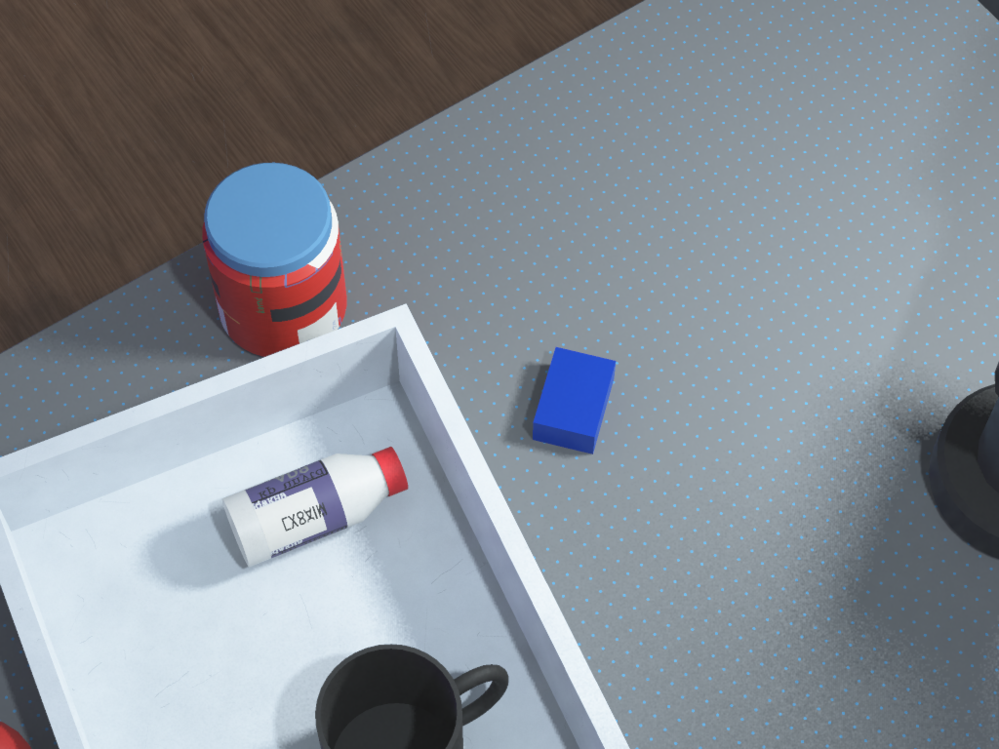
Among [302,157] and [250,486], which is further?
[302,157]

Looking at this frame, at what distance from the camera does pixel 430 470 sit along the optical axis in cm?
133.4

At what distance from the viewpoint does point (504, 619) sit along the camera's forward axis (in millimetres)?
1282

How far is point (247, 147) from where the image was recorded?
2571 millimetres

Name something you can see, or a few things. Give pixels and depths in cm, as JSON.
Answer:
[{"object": "block", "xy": [574, 400], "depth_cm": 133.6}, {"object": "jar", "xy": [274, 257], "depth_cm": 128.0}]

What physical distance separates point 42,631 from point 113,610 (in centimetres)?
8.0

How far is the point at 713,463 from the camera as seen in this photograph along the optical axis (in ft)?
4.399

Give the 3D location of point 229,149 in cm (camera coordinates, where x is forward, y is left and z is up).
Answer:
(256.9, 34.3, 28.6)

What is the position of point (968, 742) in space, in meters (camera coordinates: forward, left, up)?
(1.246, -0.289, -0.227)

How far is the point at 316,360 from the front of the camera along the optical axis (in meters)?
1.297

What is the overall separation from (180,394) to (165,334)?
0.120 metres

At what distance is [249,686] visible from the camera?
125.9cm

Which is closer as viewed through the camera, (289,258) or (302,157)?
(289,258)

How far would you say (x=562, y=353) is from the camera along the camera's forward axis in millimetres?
1354

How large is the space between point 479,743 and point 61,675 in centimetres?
26.0

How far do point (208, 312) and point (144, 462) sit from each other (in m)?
0.135

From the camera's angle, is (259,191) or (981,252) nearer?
(259,191)

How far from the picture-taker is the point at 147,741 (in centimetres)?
124.1
